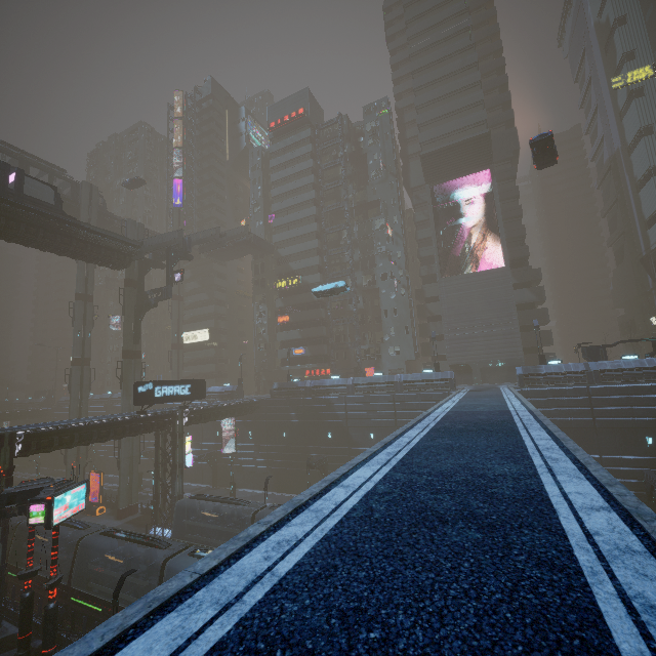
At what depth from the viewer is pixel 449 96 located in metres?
46.8

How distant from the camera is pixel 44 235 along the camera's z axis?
29.5 metres

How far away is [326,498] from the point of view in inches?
222

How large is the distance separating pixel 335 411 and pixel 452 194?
1926 inches

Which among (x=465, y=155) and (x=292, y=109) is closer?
(x=465, y=155)

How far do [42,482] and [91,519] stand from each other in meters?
26.3

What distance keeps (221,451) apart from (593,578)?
4961 centimetres

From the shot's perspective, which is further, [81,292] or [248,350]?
[248,350]

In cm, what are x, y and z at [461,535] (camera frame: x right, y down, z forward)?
(164, 255, 403)

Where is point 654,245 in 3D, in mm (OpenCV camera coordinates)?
(46251, -11690, 46469)

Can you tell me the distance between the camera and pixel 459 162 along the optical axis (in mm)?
46781

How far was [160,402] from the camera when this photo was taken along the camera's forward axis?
29.5 m

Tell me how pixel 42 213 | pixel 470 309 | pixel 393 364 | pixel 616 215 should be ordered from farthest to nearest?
pixel 616 215
pixel 393 364
pixel 470 309
pixel 42 213

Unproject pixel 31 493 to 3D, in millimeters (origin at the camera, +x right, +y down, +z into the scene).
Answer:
(-16101, 8982, 17797)

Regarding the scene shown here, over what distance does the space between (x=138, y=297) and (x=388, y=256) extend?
119 ft

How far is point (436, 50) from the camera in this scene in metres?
48.2

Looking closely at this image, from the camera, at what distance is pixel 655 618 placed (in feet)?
8.37

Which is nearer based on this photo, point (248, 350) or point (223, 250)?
point (223, 250)

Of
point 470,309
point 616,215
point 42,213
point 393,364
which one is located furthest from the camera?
point 616,215

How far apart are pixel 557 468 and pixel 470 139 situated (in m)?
50.0

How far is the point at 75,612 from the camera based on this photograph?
2062 centimetres

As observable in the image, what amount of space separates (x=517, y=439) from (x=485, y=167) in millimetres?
48215

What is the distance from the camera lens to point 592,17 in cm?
5550
